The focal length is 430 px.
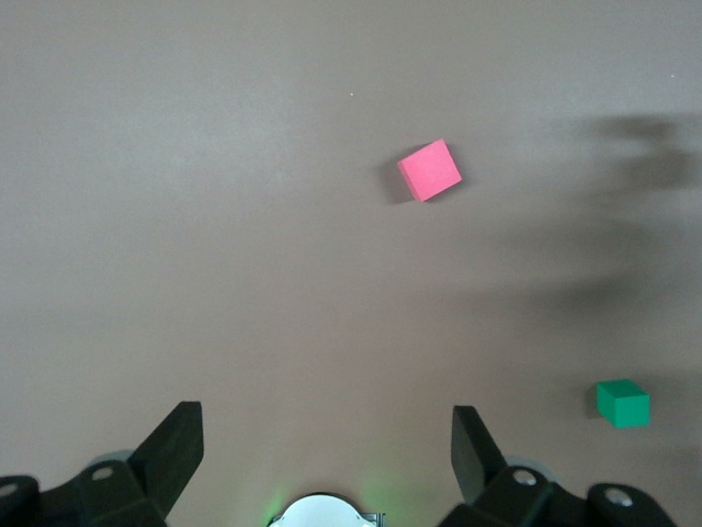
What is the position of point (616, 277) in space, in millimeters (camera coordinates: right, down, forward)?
(392, 13, 631)

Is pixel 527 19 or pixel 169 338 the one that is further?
pixel 169 338

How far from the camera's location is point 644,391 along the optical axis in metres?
0.627

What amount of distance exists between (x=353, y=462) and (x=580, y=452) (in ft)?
1.226

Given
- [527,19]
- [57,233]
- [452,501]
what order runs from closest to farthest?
[527,19]
[57,233]
[452,501]

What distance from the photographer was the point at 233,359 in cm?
67.0

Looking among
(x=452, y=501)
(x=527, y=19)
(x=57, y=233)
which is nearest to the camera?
(x=527, y=19)

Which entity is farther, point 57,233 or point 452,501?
point 452,501

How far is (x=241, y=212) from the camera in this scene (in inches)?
24.47

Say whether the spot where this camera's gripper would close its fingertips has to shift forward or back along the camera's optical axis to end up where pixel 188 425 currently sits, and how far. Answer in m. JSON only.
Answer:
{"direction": "back", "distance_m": 0.027}

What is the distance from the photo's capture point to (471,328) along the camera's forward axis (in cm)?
65.2

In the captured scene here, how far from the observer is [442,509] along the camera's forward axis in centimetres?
72.0

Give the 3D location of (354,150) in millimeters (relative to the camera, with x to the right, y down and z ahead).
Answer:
(1, -165, 600)

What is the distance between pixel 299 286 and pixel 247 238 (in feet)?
0.343

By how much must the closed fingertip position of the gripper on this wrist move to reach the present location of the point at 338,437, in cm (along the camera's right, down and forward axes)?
(-1.6, 21.5, 53.1)

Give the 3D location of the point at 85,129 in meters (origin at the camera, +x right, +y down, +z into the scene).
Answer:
(-0.384, -0.198, 0.601)

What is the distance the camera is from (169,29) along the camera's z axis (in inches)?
22.49

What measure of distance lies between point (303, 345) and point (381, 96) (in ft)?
1.258

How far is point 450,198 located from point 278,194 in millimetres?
248

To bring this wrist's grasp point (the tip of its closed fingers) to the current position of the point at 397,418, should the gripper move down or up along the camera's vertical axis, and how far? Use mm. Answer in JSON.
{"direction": "down", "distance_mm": 181}

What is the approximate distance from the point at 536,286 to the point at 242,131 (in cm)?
48.5

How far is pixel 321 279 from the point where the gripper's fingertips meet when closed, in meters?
0.479

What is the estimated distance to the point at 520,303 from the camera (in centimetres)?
64.2

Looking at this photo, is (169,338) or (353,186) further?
(169,338)

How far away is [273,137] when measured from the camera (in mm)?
599

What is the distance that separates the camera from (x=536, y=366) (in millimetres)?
662

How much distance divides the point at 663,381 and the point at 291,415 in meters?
0.592
